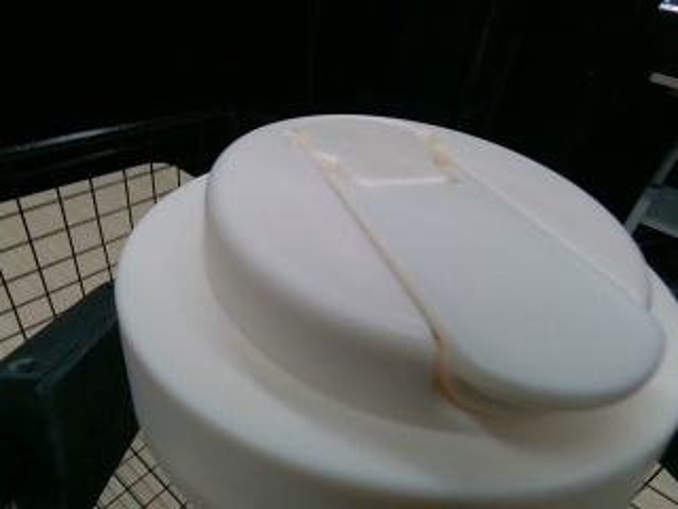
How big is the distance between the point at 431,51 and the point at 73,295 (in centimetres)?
128.5

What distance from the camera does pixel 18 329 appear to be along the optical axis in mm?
297

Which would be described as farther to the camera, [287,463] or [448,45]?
[448,45]

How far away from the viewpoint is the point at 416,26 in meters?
1.347

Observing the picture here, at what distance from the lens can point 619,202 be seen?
5.268ft

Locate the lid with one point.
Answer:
[401, 308]

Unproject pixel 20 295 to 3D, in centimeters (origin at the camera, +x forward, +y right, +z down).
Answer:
(32.3, -22.8, 3.0)

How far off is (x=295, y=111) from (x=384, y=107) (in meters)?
0.293

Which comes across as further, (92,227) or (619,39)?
(619,39)

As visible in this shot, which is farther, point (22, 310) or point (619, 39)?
point (619, 39)

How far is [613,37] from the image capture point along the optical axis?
1.210 metres

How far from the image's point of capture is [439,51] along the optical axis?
1.342m

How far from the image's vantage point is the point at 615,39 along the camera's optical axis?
1207 millimetres

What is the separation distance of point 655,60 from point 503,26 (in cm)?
45.0

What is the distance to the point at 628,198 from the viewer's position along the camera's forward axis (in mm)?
1588

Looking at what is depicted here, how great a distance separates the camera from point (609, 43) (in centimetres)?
122.1

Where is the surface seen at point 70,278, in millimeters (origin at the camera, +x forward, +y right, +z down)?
(345, -204, 19)

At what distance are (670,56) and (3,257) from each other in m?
1.354
